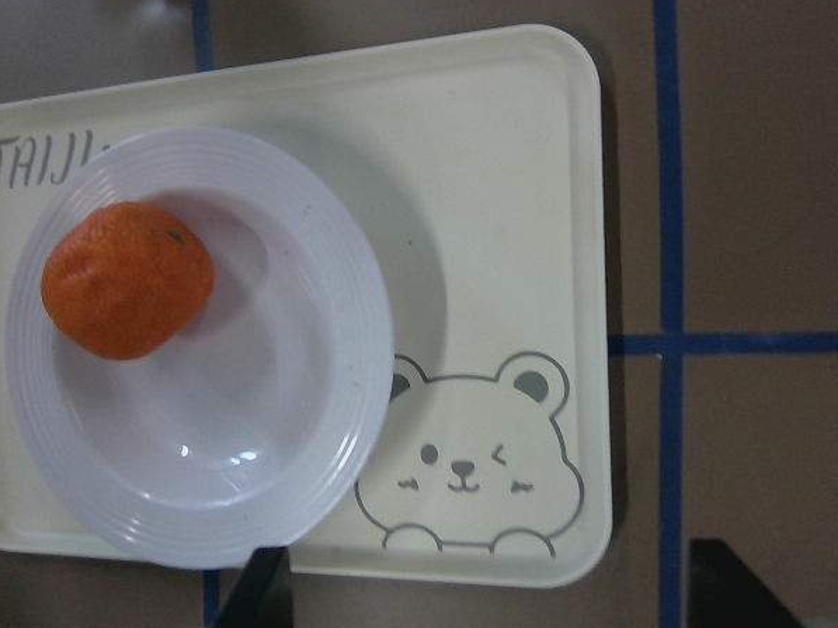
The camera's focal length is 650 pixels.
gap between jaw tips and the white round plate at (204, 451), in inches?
9.8 in

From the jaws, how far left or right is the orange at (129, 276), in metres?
Left 0.156 m

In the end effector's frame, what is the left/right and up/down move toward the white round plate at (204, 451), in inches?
Left 5.6 in, down 1.3 in

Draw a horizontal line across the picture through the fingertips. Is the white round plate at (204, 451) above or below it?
Above

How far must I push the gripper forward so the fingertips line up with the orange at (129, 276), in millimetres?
151 mm

